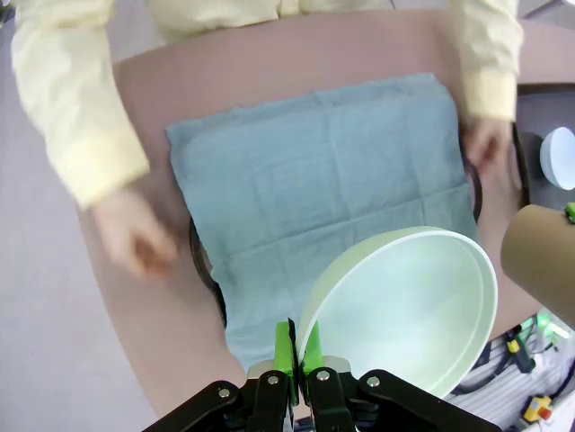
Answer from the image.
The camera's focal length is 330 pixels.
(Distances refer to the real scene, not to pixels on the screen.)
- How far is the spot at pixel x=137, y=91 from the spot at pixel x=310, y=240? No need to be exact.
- 30 cm
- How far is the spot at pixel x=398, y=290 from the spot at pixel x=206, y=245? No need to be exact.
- 28 cm
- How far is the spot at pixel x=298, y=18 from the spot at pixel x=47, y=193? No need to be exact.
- 118 cm
